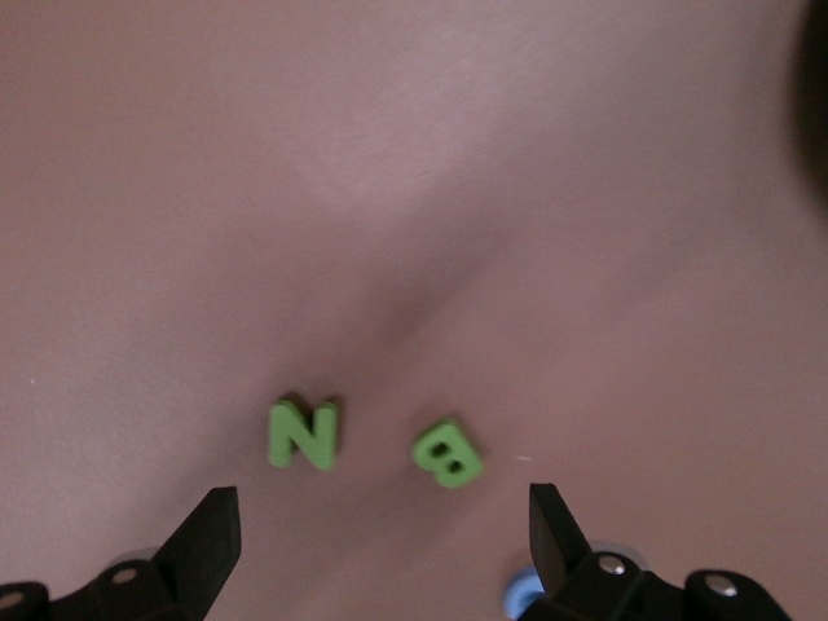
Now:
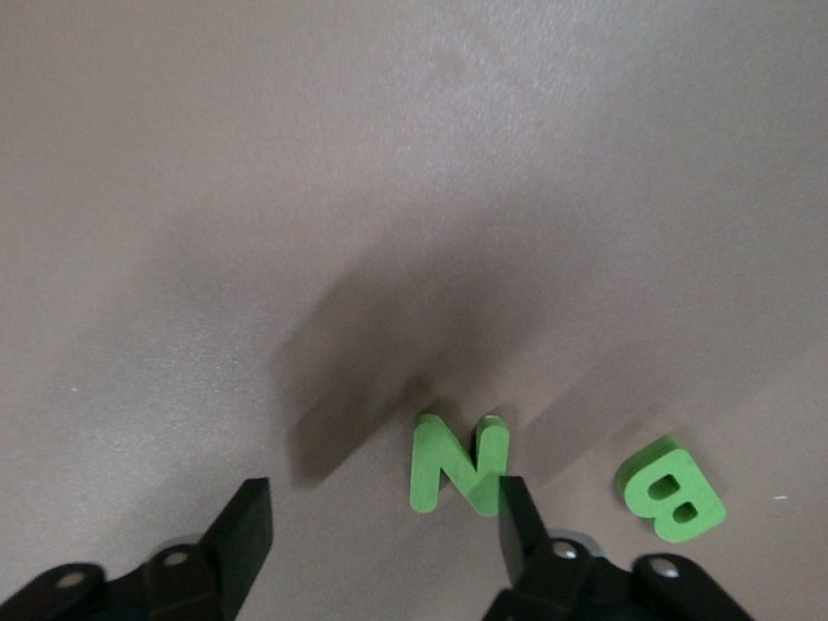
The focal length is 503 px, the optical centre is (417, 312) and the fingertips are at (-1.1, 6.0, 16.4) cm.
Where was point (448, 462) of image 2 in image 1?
[294, 432]
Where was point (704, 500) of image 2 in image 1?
[467, 459]
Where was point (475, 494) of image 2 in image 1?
[315, 455]
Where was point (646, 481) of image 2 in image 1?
[428, 446]
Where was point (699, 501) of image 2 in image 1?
[463, 459]
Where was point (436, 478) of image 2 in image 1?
[286, 443]
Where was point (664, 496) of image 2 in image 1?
[440, 456]
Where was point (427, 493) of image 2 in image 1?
[281, 454]
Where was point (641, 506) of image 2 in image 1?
[425, 463]
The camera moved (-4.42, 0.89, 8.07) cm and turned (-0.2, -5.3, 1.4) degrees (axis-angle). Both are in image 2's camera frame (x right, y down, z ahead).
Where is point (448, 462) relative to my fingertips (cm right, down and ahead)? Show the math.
Same point in image 1: (294, 432)
Lens distortion: small
With the camera's turn undone = (294, 432) rotated by (0.2, 5.3, -1.4) degrees = (345, 430)
Shift in x = 345 - 448 = -103 px
Pixels from centre = 345 - 417 = -72 px
Depth = (focal length * move right - pixels from centre * move ahead) / shift = (503 * (-4.42) - (-72) * 8.07) / (-103) = (-2223.26 - (-581.04)) / (-103) = -1642.22 / (-103) = 15.9 cm
Right of the camera = (x - centre x) * depth / focal length = (448 - 417) * 15.9 / 503 = 1.0 cm
Down from the camera = (y - centre y) * depth / focal length = (462 - 312) * 15.9 / 503 = 4.7 cm
Offset = (right, down, depth) - fingertips = (1.0, 4.7, 15.9) - (-1.1, 6.0, 16.4) = (2.1, -1.3, -0.5) cm
Would the fingertips close on that exact spot? maybe
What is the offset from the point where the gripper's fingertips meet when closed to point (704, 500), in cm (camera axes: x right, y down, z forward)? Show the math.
Same point in image 1: (467, 459)
Lens distortion: small
With the camera's turn undone = (467, 459) rotated by (0.2, 5.3, -1.4) degrees = (518, 457)
Shift in x = 518 - 704 = -186 px
Pixels from centre = 518 - 417 = 101 px
Depth = (focal length * move right - pixels from centre * move ahead) / shift = (503 * (-4.42) - 101 * 8.07) / (-186) = (-2223.26 - 815.07) / (-186) = -3038.33 / (-186) = 16.3 cm
Right of the camera = (x - centre x) * depth / focal length = (704 - 417) * 16.3 / 503 = 9.3 cm
Down from the camera = (y - centre y) * depth / focal length = (500 - 312) * 16.3 / 503 = 6.1 cm
Offset = (right, down, depth) - fingertips = (9.3, 6.1, 16.3) - (-1.1, 6.0, 16.4) = (10.4, 0.1, -0.1) cm
Would the fingertips close on that exact spot? no
